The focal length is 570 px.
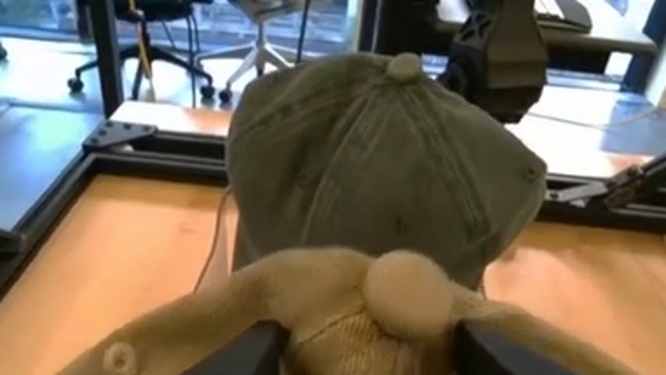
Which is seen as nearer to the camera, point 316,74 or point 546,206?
point 316,74

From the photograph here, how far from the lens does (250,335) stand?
9.1cm

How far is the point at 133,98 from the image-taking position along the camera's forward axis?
2.69 metres

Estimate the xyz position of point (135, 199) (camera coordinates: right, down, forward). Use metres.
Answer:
(-0.191, 0.012, 0.541)

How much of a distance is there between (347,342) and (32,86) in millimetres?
3265

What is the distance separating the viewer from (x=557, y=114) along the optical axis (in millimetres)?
3066

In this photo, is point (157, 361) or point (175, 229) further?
point (175, 229)

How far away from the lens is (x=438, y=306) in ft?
0.33

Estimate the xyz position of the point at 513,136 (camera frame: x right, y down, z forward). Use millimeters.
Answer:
(87, -24, 280)

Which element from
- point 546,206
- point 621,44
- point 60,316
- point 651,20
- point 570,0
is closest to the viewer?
point 60,316

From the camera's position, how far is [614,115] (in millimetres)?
3124

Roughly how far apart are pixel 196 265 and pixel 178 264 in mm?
15

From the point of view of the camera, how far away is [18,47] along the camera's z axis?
334.0cm

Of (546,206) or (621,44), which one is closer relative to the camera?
(546,206)

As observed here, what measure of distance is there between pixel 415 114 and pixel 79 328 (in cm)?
28.5

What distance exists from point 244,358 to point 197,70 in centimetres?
306.3

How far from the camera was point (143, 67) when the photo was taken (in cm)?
271.1

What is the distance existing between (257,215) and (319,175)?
52mm

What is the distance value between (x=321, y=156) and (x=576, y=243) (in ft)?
1.17

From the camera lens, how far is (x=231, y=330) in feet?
0.34

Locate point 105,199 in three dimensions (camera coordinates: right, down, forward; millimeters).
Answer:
(-219, 12, 536)

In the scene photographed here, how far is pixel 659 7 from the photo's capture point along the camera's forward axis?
10.952ft

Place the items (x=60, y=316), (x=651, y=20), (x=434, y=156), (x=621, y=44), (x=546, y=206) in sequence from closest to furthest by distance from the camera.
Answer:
(x=434, y=156) → (x=60, y=316) → (x=546, y=206) → (x=621, y=44) → (x=651, y=20)
